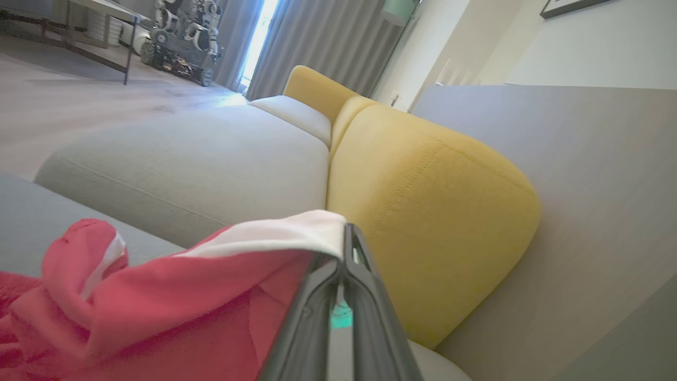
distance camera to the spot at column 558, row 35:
105 cm
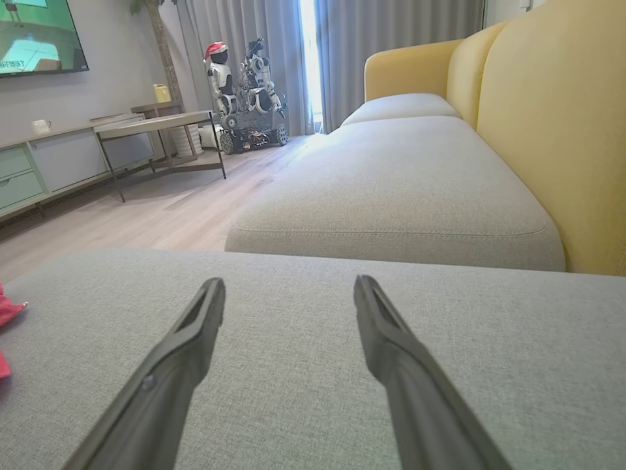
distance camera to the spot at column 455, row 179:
62 cm
